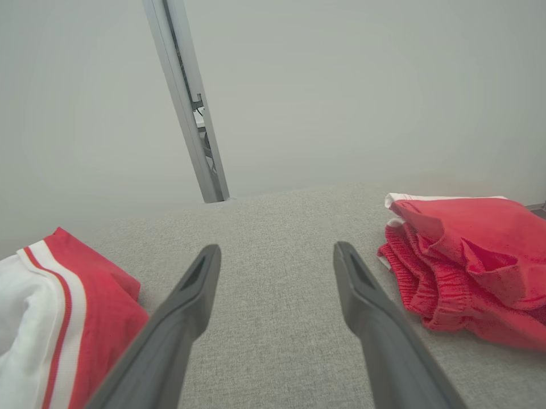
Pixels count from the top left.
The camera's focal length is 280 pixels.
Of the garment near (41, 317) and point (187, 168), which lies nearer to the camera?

The garment near (41, 317).

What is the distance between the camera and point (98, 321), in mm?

160 mm.

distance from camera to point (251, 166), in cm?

72.7 cm.

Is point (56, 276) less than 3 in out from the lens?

Nope.

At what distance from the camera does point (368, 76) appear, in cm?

64.8 cm.

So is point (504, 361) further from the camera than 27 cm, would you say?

Nope.

